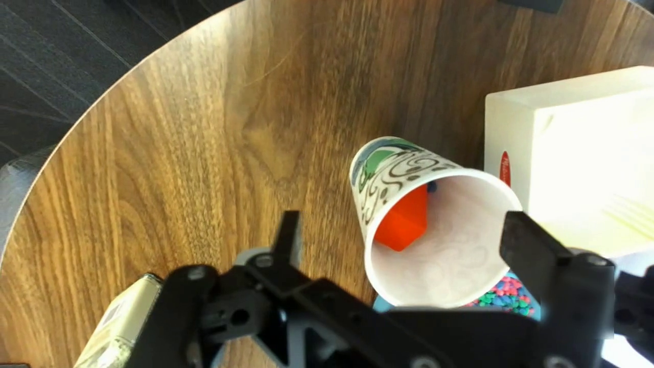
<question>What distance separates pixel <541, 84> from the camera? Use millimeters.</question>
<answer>293mm</answer>
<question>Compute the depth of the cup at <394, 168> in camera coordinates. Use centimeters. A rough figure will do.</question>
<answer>22cm</answer>
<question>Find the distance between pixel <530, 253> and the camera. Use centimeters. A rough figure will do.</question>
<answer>14cm</answer>
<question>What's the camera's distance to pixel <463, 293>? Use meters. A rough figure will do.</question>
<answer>0.22m</answer>
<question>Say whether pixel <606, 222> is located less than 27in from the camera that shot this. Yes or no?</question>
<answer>yes</answer>
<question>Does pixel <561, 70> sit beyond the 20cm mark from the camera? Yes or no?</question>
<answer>yes</answer>
